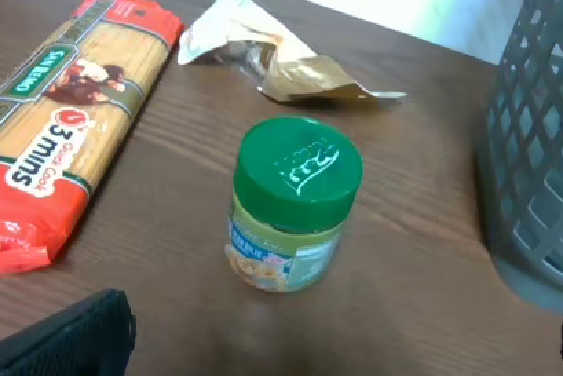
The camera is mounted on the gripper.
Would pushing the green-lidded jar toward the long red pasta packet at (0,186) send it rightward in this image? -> no
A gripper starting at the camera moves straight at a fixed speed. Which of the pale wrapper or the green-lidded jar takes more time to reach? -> the pale wrapper
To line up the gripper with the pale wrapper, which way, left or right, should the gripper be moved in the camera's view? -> left
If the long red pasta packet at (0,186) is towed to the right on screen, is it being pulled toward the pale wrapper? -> yes
